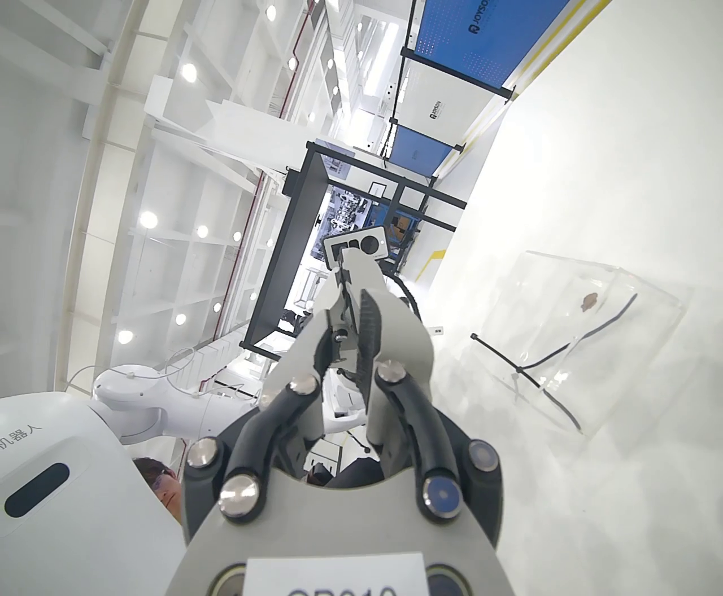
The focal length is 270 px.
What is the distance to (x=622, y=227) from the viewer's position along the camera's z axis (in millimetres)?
179

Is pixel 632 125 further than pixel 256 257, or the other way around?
pixel 256 257

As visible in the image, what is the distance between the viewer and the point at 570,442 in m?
0.158

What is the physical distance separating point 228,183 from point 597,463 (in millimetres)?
4114

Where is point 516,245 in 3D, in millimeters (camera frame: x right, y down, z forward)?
(190, -55, 318)

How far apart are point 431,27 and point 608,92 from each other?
7.164ft

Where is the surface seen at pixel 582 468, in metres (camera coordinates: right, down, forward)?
(0.127, 0.099, 0.144)

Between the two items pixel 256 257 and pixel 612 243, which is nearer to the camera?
pixel 612 243

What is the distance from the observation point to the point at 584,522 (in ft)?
0.421

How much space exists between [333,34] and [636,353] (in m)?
5.078

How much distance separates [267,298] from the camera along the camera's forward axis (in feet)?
3.130

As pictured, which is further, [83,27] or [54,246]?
[54,246]

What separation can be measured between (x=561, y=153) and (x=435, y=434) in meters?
0.361

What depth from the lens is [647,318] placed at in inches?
5.56

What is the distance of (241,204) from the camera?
394.3 centimetres

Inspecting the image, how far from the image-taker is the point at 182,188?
285.9 centimetres

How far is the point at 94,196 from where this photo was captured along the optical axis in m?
2.056

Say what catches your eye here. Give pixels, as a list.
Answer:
- plate (661, 316)
